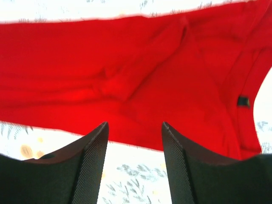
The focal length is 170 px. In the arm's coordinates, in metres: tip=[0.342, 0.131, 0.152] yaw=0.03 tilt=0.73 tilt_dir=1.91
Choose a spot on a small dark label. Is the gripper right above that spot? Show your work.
Small dark label: at (243, 102)
Spot straight below the gripper: (156, 101)
Offset right in the image ≈ 0.127 m
Offset up in the image ≈ 0.004 m
Image right, in the arm's axes = (cos(yaw), sin(yaw)) = (cos(0.03), sin(0.03)) = (1.000, 0.030)
Image up, in the arm's axes = (-sin(yaw), cos(yaw)) = (-0.030, 1.000)
Move = offset right × image right + offset up × image up = 0.127 × (1.000, 0.030) + 0.004 × (-0.030, 1.000) = (0.127, 0.008) m
Target = tip + move = (0.342, 0.131) + (0.127, 0.008) = (0.469, 0.139) m
Length of the move = √(0.127² + 0.008²) = 0.127 m
Lined up (within 0.02 m)? 0.127 ≥ 0.02, so no
